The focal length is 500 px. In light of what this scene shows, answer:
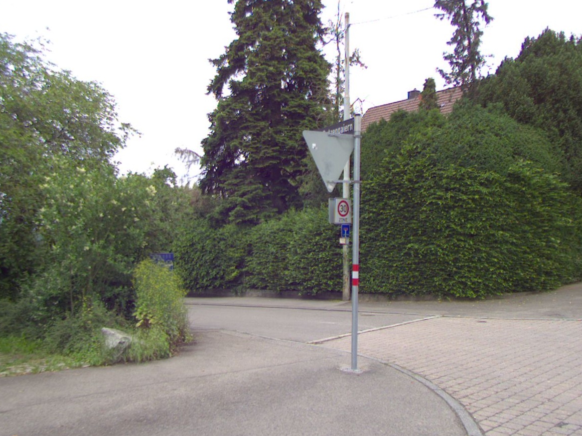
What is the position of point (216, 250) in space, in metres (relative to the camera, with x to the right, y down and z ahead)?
(-3.28, 1.38, 21.77)

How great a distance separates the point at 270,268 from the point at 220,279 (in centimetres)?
324

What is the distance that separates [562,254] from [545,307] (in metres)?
3.92

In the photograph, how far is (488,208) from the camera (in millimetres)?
14961

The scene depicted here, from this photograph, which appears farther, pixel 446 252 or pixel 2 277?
pixel 446 252

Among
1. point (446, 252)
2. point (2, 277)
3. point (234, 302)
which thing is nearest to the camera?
point (2, 277)

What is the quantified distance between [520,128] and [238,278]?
12076 mm

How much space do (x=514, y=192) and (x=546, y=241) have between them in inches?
71.5

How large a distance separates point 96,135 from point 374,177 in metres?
8.98

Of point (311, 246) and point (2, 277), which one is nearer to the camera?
point (2, 277)

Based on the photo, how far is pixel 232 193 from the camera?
71.5ft

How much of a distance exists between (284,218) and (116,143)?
7.17m

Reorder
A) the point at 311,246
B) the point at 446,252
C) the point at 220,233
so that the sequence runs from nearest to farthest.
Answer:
the point at 446,252 → the point at 311,246 → the point at 220,233

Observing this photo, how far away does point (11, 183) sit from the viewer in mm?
10602

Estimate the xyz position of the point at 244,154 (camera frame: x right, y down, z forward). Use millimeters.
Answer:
(-2504, -3251, 26602)

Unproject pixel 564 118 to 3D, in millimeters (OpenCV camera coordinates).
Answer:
(8379, -2943, 16389)

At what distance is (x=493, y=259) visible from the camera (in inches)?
593

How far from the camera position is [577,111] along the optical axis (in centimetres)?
1622

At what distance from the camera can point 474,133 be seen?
15536 mm

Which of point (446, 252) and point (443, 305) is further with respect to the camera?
point (446, 252)

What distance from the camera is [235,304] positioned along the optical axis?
1872 centimetres

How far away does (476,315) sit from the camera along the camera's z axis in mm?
12448

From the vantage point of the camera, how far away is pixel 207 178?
2382 cm
